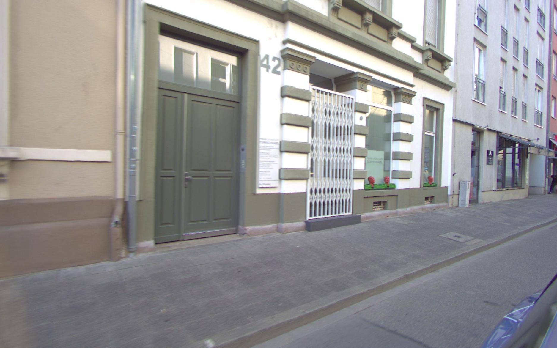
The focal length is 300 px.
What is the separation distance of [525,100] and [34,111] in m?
20.7

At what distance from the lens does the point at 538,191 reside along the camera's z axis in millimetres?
19231

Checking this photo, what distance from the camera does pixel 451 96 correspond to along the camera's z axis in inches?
416

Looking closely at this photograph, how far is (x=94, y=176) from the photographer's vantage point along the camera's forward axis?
407 centimetres

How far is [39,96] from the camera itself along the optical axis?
12.0ft

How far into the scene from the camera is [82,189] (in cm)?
396

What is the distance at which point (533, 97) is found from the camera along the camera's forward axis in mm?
16625

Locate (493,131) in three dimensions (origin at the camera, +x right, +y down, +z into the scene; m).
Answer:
(9.51, -1.82, 13.07)

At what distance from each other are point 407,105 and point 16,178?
8.78 metres

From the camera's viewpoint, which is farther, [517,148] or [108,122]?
[517,148]

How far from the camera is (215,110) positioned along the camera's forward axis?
5292mm

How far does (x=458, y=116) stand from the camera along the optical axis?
10.7 metres

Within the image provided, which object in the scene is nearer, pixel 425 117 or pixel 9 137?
pixel 9 137

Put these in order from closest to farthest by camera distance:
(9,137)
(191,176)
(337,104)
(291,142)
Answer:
(9,137) → (191,176) → (291,142) → (337,104)

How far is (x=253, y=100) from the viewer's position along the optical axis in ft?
18.1

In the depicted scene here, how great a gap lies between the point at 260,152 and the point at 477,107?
10.6m

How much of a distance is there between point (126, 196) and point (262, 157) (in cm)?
242

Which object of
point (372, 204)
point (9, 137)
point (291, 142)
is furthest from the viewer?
point (372, 204)

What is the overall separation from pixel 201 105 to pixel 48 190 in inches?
97.6

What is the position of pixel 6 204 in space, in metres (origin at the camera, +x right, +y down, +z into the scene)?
(-3.21, 0.34, 3.46)

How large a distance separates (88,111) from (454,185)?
37.4ft

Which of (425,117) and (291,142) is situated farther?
(425,117)

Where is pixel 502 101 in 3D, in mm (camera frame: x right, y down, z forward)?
(10331, -3230, 13647)
